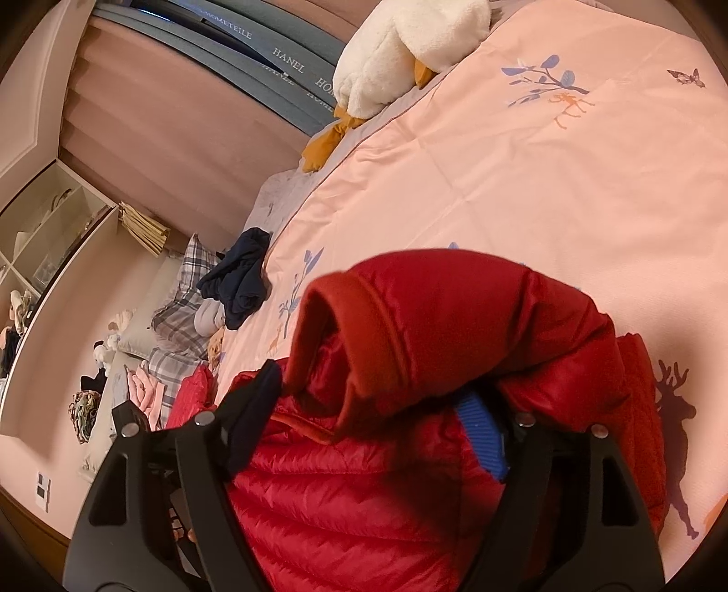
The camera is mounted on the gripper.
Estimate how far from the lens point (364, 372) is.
roughly 7.2cm
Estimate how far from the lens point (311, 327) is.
roughly 9.3cm
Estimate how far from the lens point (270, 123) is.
roughly 110.5cm
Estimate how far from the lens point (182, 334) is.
roughly 102.5cm
